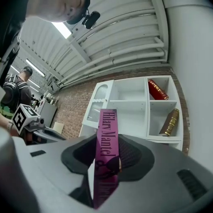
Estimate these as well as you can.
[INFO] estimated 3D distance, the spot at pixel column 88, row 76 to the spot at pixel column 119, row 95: 123 cm
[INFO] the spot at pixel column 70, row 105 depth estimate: 174 cm
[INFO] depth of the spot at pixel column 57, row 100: 251 cm
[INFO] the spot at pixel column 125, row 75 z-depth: 118 cm
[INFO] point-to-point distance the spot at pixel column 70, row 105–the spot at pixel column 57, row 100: 145 cm
